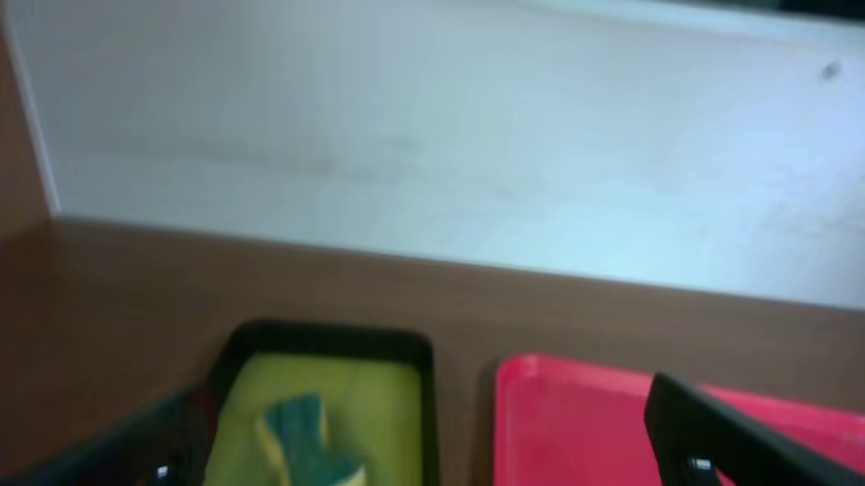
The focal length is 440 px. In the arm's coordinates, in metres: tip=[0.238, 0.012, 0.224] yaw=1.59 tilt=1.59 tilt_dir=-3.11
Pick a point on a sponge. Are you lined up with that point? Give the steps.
Sponge: at (307, 465)
Going straight down, the gripper lands: below the picture
Error right in the picture ≈ -0.061 m
Error up in the picture ≈ 0.136 m
Picture right, in the arm's axes = (cos(yaw), sin(yaw)) = (cos(1.59), sin(1.59)) = (-0.019, 1.000)
Picture up, in the arm's axes = (-sin(yaw), cos(yaw)) = (-1.000, -0.019)
Move = error right · picture right + error up · picture up = -0.061 · (-0.019, 1.000) + 0.136 · (-1.000, -0.019) = (-0.135, -0.064) m
Goal = tip + move = (0.238, 0.012) + (-0.135, -0.064) = (0.103, -0.052) m
Distance to move = √((-0.135)² + (-0.064)²) = 0.149 m
Lined up (within 0.02 m)? 0.149 ≥ 0.02, so no
